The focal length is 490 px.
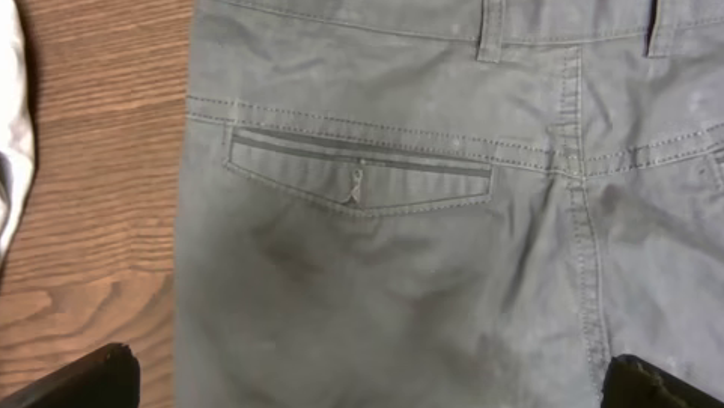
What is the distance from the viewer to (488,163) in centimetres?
24.2

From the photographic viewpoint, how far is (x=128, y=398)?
0.309ft

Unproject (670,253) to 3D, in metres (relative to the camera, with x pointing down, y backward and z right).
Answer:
(0.024, -0.235, 0.152)

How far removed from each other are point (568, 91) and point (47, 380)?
0.24 m

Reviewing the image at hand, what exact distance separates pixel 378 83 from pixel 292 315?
0.13m

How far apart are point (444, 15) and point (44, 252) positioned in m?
0.25

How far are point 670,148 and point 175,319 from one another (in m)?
0.27

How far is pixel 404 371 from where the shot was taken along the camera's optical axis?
250mm

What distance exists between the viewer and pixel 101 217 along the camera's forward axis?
10.42 inches

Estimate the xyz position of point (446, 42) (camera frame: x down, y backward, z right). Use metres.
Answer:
(-0.082, -0.246, 0.043)

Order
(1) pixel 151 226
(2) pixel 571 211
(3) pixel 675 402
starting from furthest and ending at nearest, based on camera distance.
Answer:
(1) pixel 151 226 → (2) pixel 571 211 → (3) pixel 675 402

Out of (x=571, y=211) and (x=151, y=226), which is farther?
(x=151, y=226)

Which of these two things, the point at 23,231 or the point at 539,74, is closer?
the point at 539,74

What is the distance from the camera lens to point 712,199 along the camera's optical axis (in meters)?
0.23

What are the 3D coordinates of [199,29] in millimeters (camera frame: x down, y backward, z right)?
(-92, -258, -85)

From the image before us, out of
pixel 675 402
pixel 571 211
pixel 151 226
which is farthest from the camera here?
pixel 151 226

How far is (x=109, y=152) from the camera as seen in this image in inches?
10.36

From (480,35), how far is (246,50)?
0.398 feet

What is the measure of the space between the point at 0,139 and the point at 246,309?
0.15 metres

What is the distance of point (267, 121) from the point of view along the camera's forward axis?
25.5cm

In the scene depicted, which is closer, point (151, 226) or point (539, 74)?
point (539, 74)

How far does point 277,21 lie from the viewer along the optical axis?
0.836ft

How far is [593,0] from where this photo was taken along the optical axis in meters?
0.24
